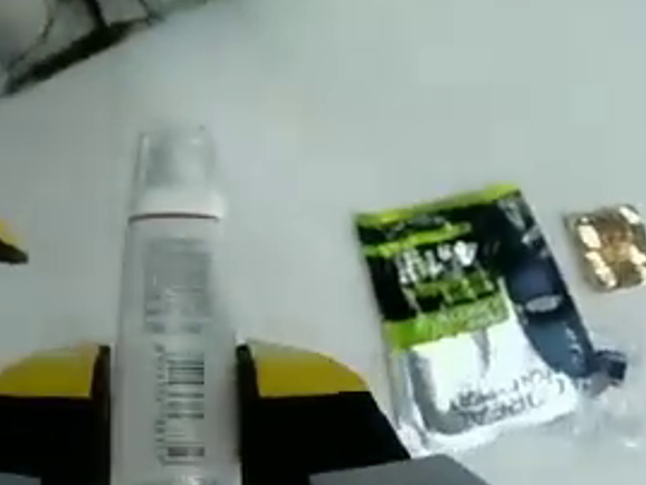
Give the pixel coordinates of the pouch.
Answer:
[469, 303]

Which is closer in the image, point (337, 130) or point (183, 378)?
point (183, 378)

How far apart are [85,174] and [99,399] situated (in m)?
0.317

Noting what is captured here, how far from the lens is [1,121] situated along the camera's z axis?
0.402 metres

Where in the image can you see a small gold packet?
(611,246)

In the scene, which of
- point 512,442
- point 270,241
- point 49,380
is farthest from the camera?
point 270,241

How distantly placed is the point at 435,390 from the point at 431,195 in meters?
0.134

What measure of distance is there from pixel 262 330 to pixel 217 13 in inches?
14.29

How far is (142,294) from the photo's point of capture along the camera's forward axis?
0.380ft

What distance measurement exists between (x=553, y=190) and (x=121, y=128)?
34.2cm

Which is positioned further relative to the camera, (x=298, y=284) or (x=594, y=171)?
(x=594, y=171)

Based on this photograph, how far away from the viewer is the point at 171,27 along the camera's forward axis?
48.0 centimetres

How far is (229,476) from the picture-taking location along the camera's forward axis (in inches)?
3.80

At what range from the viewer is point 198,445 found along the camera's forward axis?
0.099 meters

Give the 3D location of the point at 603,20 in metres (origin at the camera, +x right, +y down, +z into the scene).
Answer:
(0.326, -0.210, 0.464)

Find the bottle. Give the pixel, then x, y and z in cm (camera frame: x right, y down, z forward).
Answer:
(176, 325), at (-3.3, 2.0, 11.4)

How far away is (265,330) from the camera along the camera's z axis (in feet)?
0.944

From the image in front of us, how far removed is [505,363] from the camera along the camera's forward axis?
0.874 feet

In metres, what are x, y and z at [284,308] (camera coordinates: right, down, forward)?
(-0.021, 0.038, 0.295)

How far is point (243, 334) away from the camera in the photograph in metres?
0.286
